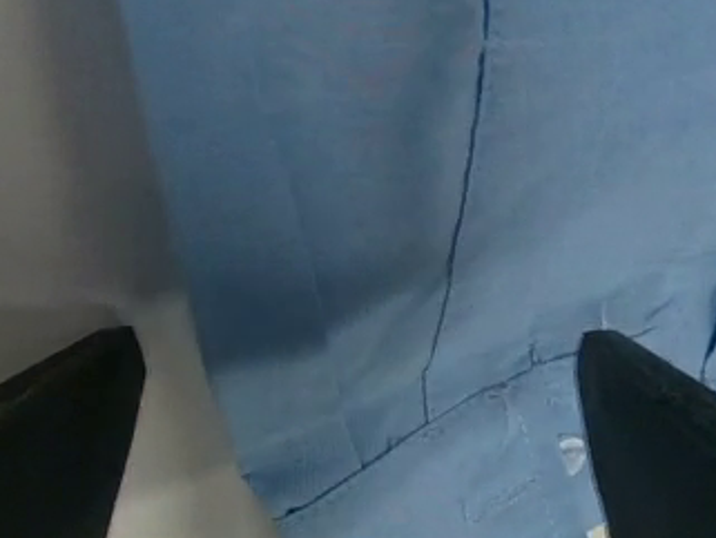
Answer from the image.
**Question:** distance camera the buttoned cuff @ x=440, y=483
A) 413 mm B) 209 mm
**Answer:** B) 209 mm

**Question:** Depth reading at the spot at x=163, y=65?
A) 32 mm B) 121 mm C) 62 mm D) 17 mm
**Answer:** B) 121 mm

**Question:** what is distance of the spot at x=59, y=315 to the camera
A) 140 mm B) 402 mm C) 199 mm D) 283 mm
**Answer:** A) 140 mm

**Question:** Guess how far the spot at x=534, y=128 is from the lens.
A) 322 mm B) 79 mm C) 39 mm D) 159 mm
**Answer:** D) 159 mm

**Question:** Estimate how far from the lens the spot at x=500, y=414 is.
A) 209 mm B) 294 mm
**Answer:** A) 209 mm

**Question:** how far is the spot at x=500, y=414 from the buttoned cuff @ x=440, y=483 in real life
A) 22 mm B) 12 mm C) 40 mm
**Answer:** A) 22 mm

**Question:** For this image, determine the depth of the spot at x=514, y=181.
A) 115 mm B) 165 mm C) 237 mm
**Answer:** B) 165 mm

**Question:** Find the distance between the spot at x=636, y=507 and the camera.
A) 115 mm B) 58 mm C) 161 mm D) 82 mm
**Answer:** A) 115 mm

